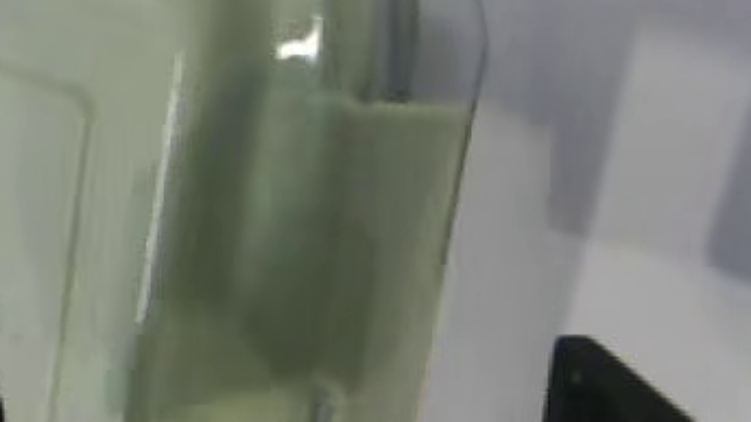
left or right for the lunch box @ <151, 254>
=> left
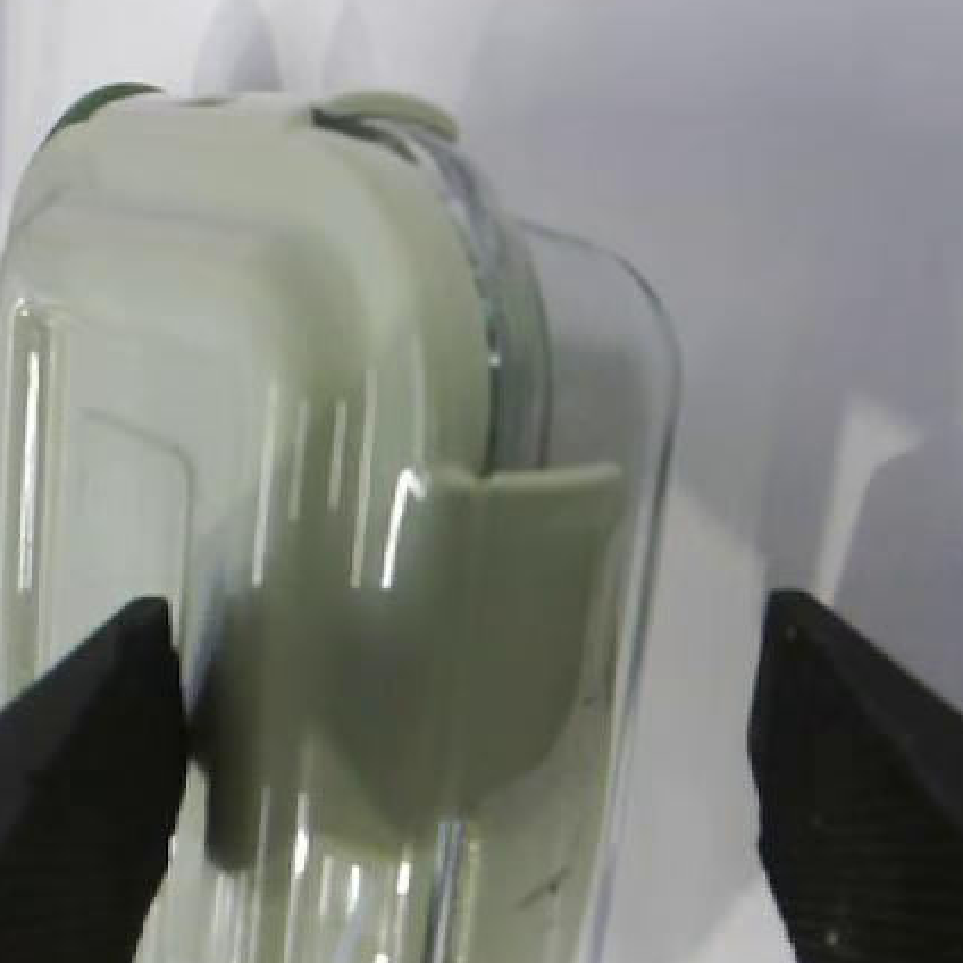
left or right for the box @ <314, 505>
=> left
